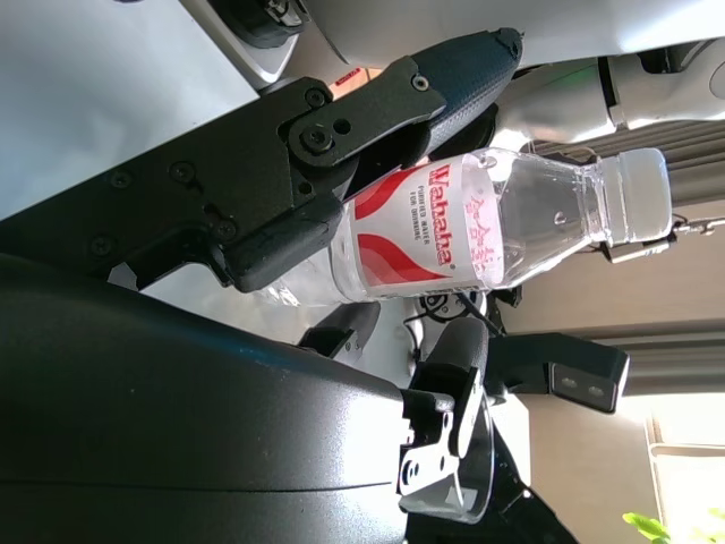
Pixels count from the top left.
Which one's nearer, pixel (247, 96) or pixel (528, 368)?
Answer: pixel (247, 96)
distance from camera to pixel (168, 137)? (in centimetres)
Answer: 17.8
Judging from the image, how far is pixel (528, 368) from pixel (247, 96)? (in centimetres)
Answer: 24.1
